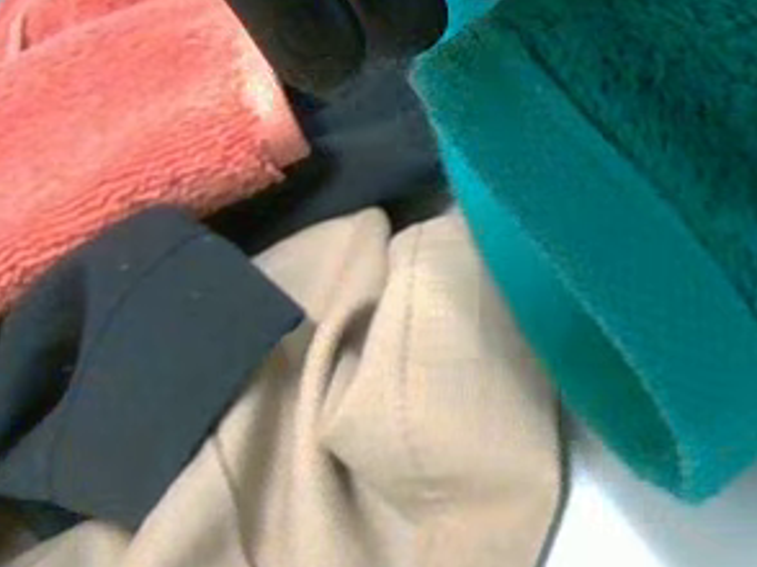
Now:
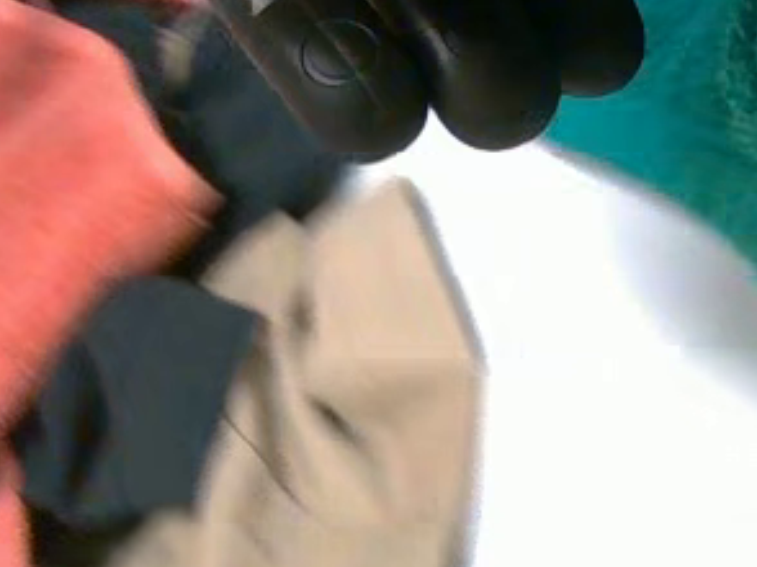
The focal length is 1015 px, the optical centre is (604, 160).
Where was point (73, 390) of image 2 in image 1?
[47, 321]
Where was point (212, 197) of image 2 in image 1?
[301, 153]
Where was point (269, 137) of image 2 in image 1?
[390, 112]
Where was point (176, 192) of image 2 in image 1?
[262, 132]
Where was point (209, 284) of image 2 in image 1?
[257, 257]
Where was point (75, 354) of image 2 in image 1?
[68, 279]
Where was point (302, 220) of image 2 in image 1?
[398, 227]
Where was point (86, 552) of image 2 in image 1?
out of view
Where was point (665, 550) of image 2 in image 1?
out of view
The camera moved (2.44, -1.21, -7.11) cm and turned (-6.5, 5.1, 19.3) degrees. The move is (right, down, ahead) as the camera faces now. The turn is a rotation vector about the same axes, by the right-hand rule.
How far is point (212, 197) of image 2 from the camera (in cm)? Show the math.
In image 1: (301, 153)
Lens distortion: small
Without the rotation = (301, 153) rotated by (6.5, -5.1, -19.3) degrees = (197, 157)
Disparity in y = 157 - 197 = -40 px
Pixels from centre = 157 - 160 = -3 px
Depth = (focal length × move down - pixels from centre × move ahead) / disparity = (1015 × (-1.21) - (-3) × (-7.11)) / (-40) = (-1228.15 - 21.33) / (-40) = -1249.48 / (-40) = 31.2 cm
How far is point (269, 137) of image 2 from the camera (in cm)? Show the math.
In image 1: (390, 112)
Lens distortion: small
Without the rotation = (390, 112) rotated by (6.5, -5.1, -19.3) degrees = (270, 87)
Disparity in y = 87 - 137 = -50 px
Pixels from centre = 87 - 160 = -73 px
Depth = (focal length × move down - pixels from centre × move ahead) / disparity = (1015 × (-1.21) - (-73) × (-7.11)) / (-50) = (-1228.15 - 519.03) / (-50) = -1747.18 / (-50) = 34.9 cm
